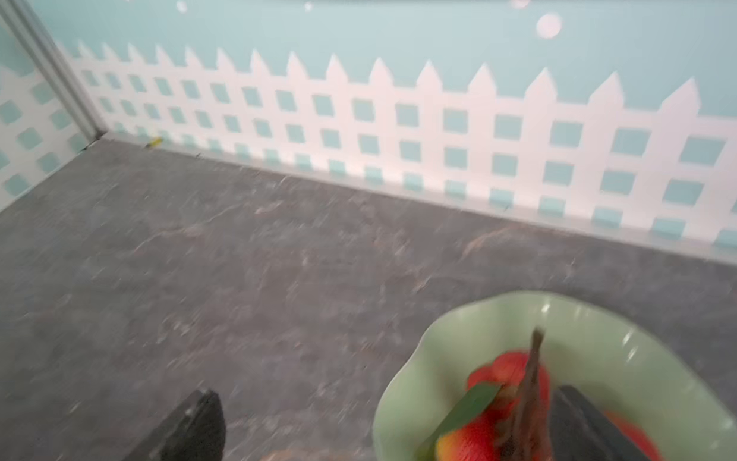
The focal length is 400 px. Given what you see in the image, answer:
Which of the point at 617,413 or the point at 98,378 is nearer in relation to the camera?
the point at 617,413

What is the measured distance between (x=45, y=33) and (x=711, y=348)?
3.247ft

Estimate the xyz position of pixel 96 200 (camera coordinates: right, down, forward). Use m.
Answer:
(-0.407, -0.045, 0.618)

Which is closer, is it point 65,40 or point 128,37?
point 128,37

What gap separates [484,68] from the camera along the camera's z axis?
1.308 ft

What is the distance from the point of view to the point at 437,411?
0.31 metres

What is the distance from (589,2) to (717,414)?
0.30 meters

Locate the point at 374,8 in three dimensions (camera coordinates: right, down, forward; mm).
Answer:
(7, -222, 406)

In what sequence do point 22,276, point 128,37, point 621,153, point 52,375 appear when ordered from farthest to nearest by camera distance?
1. point 128,37
2. point 22,276
3. point 52,375
4. point 621,153

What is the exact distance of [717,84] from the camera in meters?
0.32

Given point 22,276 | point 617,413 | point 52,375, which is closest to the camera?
point 617,413

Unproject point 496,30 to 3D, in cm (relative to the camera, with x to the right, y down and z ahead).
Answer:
(12.5, -18.3, 36.6)

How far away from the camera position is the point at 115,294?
1.602ft

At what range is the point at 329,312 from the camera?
0.42 m

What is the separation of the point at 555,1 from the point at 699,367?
1.025 feet

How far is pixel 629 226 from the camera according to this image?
45.0cm

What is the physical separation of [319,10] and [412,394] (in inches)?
14.91

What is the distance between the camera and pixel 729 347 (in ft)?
1.09

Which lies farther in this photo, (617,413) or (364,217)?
(364,217)

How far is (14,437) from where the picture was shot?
0.40 m

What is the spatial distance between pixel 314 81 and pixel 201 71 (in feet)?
0.64

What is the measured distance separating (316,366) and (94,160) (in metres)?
0.57

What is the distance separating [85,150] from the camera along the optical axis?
0.72m
